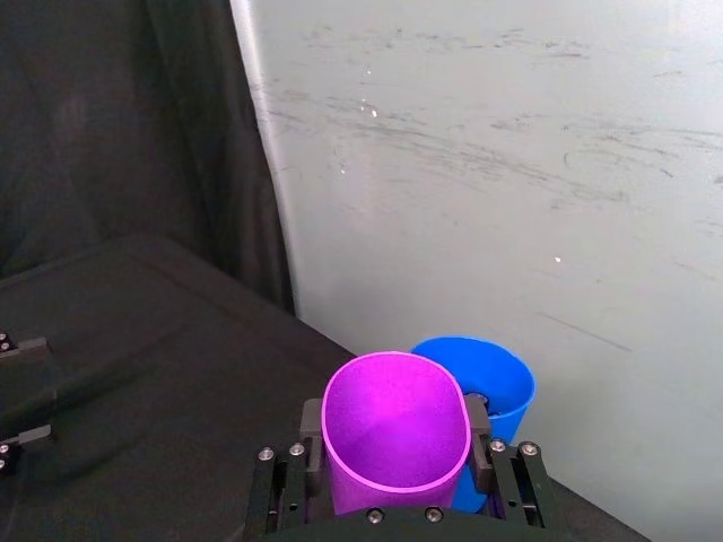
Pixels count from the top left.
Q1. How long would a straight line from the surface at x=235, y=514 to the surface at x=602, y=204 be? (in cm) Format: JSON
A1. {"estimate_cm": 48}

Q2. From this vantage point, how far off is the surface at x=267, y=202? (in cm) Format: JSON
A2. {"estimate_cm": 93}

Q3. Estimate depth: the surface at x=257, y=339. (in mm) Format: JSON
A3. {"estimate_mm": 524}

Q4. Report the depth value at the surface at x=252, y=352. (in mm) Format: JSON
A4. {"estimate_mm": 503}

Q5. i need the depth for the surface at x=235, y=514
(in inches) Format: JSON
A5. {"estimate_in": 14}

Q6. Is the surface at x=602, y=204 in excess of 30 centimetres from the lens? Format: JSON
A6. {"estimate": true}

